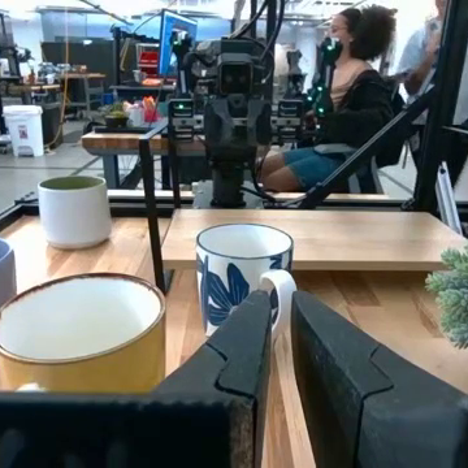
To line the hand up with the yellow-sided mug at <77, 332>, how far left or right, and how far up or down? Use millimetres. Roughly is fine. Use signs: + is left and up.
Answer:
+112, -84
how far do I still have to push forward to be even with the white mug at <226, 271>
Use millimetres. Roughly is fine.
Answer:
216
Looking at the image, is the white mug at <226, 271> situated on the gripper's left or right?
Answer:
left
What is the remaining forward travel for the fingers to reach the yellow-sided mug at <77, 332>? Use millimetres. Roughly is fine.
Answer:
121
